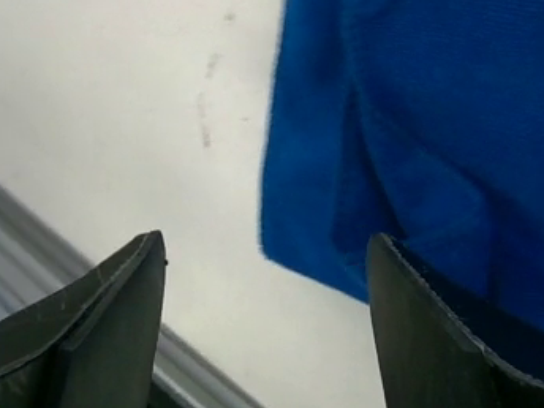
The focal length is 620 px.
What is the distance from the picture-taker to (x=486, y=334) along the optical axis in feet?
0.293

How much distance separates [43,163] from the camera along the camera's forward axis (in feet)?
1.185

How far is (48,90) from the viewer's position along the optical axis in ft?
1.095

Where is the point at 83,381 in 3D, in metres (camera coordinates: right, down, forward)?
(-0.026, 0.024, 0.086)

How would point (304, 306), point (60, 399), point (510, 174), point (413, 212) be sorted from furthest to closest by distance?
point (304, 306) > point (413, 212) > point (510, 174) > point (60, 399)

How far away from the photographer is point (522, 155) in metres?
0.171

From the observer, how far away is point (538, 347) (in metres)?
0.085

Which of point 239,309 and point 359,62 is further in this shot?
point 239,309

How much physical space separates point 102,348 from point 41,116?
0.924 ft

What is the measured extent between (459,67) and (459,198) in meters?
0.039

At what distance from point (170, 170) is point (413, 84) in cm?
13.9

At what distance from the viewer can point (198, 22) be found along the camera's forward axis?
248 mm

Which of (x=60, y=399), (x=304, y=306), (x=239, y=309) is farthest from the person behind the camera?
(x=239, y=309)

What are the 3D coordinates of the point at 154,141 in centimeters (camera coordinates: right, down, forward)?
(-5.5, -2.9, 28.9)

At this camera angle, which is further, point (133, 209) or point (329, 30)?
point (133, 209)

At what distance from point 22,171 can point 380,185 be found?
259mm

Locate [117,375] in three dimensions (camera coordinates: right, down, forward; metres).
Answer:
(-0.026, 0.028, 0.105)

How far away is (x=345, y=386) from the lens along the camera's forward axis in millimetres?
259

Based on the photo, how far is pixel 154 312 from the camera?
134 mm

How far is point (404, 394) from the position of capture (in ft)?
0.366

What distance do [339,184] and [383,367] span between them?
3.38 inches

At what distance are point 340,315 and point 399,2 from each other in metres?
0.124

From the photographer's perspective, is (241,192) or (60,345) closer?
(60,345)
